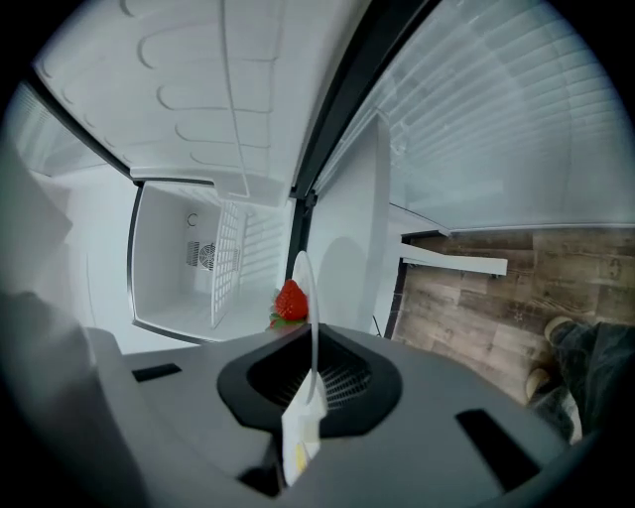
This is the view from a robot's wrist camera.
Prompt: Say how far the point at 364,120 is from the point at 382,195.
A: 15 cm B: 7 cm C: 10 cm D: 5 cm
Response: C

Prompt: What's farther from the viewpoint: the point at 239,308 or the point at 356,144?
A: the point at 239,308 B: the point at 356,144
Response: A

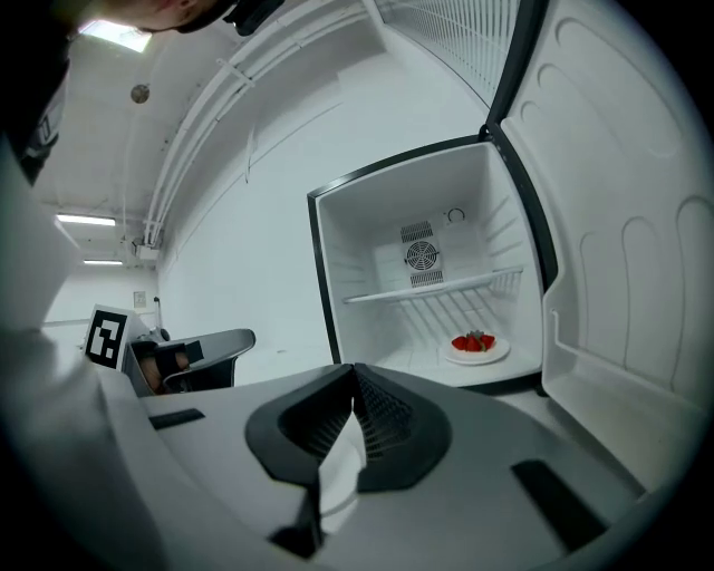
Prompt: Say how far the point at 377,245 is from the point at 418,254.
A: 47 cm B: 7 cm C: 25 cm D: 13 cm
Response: D

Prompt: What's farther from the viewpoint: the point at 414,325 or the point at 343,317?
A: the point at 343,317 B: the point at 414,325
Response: B

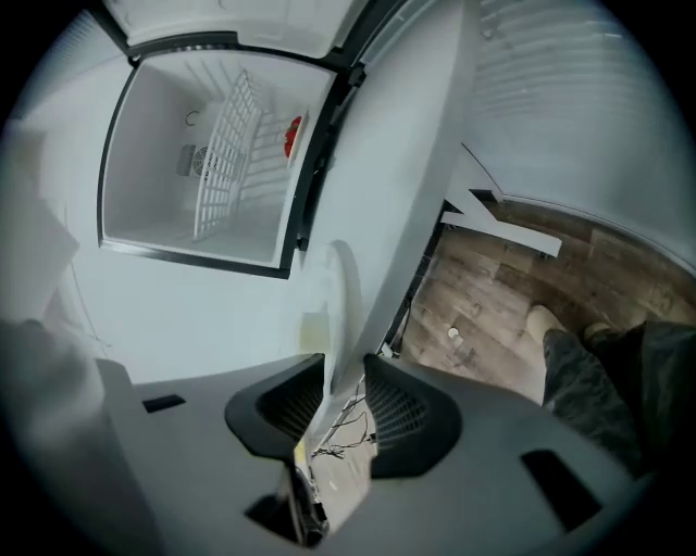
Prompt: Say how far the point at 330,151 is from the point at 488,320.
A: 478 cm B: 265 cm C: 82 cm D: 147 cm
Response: C

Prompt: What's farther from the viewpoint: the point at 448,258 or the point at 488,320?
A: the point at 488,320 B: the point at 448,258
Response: B

